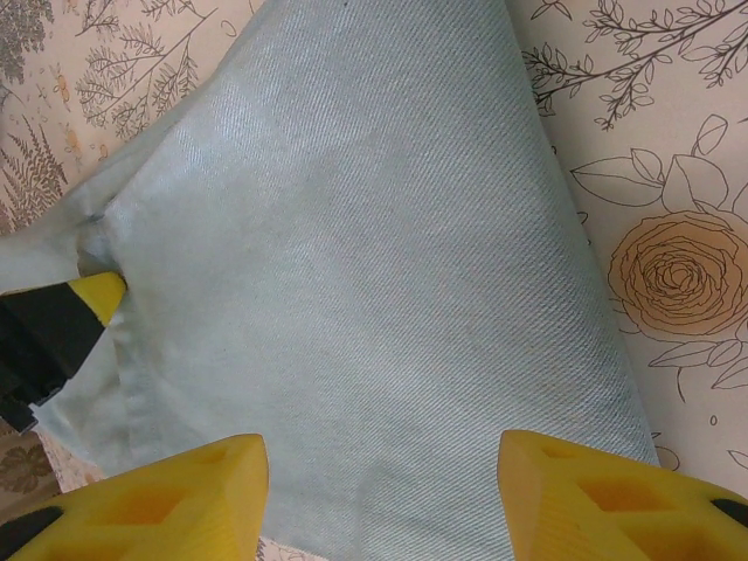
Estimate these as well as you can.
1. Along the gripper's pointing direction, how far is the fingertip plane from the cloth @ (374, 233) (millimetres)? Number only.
91
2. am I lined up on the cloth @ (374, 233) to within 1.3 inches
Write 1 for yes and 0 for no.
1
